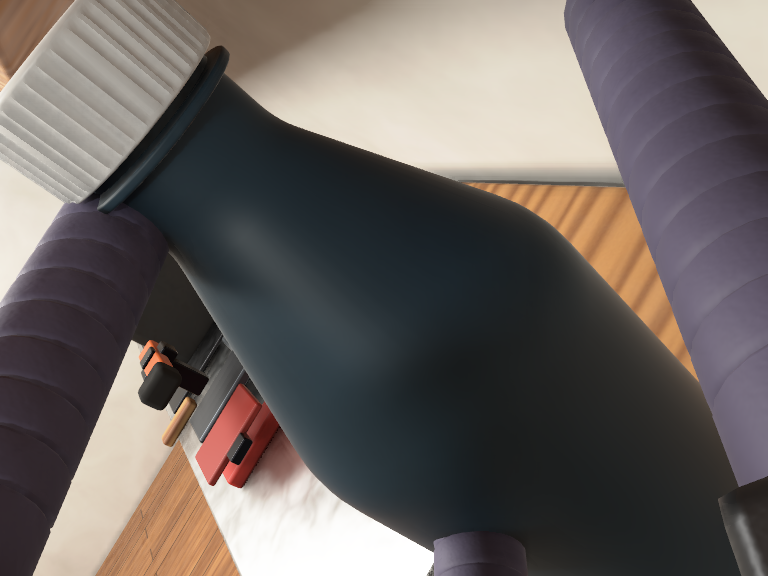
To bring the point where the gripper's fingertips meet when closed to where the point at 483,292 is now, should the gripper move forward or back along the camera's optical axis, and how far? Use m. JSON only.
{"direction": "back", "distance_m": 0.031}

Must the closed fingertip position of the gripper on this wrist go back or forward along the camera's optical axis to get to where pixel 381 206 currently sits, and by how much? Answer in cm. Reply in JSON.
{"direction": "back", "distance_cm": 3.2}

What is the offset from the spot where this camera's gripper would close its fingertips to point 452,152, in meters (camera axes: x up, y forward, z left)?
(0.211, 1.034, -0.114)

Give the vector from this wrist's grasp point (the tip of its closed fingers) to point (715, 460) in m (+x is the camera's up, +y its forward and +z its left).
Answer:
(-0.062, 0.001, -0.063)

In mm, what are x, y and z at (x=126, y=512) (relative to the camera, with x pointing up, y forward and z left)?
(-1483, 4431, 1701)

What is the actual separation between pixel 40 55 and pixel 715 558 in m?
0.152

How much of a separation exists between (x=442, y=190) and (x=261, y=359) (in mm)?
42

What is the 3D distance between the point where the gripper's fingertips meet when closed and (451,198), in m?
0.026

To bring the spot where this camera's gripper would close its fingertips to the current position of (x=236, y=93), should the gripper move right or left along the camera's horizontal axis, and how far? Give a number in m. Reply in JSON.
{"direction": "left", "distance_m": 0.028}

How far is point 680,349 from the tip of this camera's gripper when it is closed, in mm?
617

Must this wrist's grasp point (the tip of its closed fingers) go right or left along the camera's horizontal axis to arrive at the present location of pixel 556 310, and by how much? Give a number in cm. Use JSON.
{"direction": "right", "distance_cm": 2.3}

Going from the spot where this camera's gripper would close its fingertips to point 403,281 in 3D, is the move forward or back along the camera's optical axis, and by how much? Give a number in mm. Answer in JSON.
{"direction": "back", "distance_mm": 35}

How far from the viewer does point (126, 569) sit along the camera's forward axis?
4.048 meters

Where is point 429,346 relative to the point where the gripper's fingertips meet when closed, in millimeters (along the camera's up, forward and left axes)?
(-35, -34, -1)

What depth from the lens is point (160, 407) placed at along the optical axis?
1.204 meters

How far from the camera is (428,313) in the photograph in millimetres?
104

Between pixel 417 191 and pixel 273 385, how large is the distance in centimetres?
4.1

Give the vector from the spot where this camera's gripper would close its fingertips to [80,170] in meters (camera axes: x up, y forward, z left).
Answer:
(-0.010, -0.047, 0.047)

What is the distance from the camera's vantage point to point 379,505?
0.388 feet

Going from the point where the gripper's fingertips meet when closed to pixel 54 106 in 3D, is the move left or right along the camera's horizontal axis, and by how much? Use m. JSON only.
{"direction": "left", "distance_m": 0.047}
